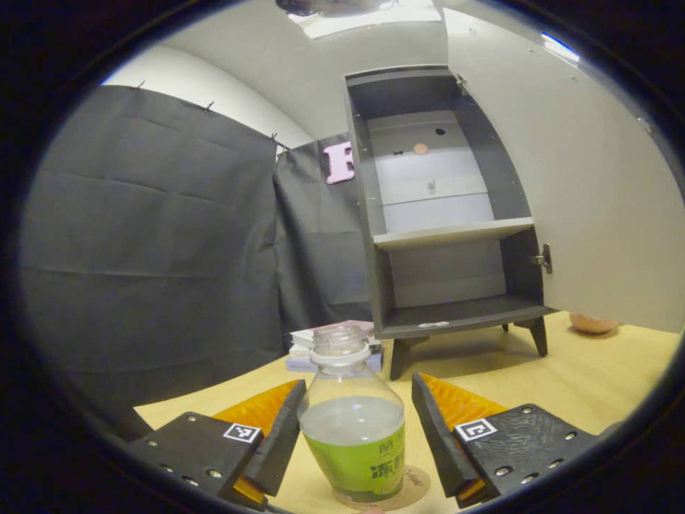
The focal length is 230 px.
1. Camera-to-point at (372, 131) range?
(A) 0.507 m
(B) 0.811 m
B
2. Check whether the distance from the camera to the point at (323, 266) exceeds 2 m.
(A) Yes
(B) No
B
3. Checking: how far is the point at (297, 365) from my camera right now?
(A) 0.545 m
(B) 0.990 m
A
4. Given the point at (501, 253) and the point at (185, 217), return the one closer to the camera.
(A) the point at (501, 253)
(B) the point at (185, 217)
A
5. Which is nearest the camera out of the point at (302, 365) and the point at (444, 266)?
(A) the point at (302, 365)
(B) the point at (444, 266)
A
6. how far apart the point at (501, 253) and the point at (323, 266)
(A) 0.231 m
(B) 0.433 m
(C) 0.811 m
C
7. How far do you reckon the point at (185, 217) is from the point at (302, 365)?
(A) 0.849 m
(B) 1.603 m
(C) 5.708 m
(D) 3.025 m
A
